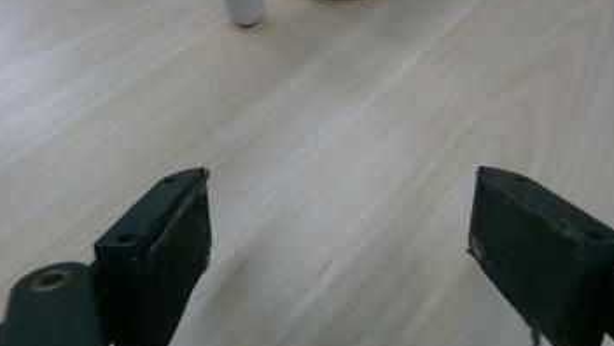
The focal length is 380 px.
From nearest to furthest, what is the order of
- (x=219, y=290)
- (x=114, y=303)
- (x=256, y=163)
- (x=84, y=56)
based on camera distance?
(x=114, y=303), (x=219, y=290), (x=256, y=163), (x=84, y=56)

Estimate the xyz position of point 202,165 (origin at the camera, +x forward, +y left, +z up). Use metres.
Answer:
(0.139, 0.038, 0.003)

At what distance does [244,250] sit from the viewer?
12.3 centimetres

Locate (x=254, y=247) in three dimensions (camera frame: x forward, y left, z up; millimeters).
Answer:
(124, 17, -24)

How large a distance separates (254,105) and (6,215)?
0.09 meters

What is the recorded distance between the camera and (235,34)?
0.575 feet

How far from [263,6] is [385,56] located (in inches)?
2.40

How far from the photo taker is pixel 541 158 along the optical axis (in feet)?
0.47

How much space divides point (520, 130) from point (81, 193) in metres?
0.17

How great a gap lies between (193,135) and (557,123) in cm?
14.6

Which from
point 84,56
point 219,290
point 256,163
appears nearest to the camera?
point 219,290

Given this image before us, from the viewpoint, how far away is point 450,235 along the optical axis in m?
0.13

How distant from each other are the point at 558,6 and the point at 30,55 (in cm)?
25.5

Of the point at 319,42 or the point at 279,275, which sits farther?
the point at 319,42

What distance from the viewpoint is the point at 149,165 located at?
139 millimetres

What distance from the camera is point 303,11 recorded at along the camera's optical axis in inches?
7.26

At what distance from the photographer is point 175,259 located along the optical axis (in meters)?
0.08

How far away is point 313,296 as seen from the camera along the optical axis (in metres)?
0.12

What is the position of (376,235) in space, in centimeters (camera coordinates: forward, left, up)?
(12.6, -2.3, -2.1)

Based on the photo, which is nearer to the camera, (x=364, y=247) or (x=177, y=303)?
(x=177, y=303)

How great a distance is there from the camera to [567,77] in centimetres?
16.5

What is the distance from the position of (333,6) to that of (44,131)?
13.9 cm
